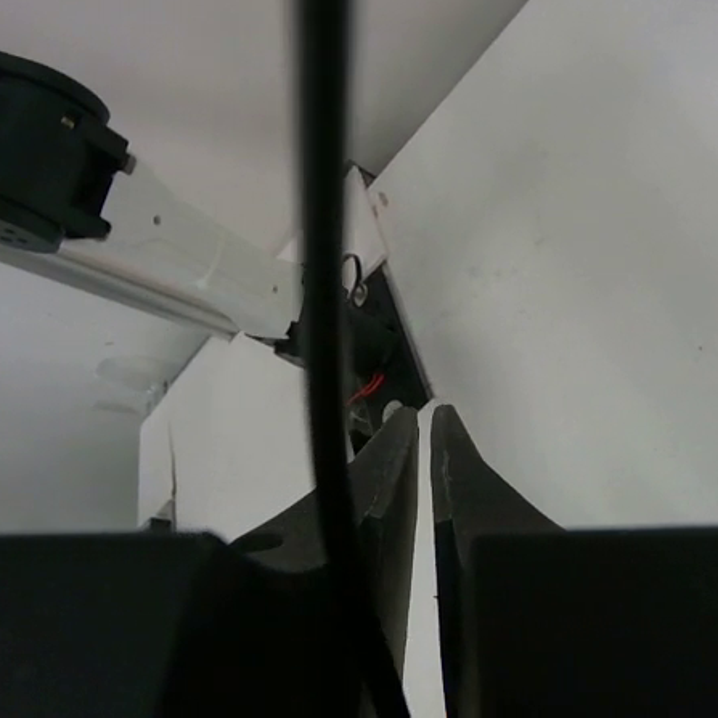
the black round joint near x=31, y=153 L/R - Left
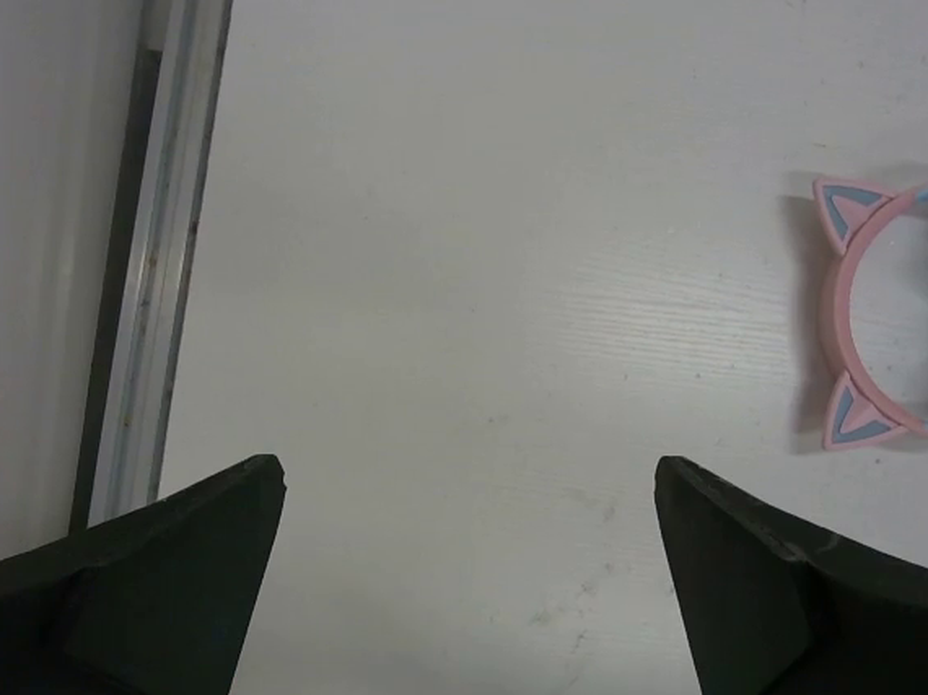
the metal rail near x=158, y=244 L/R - Left
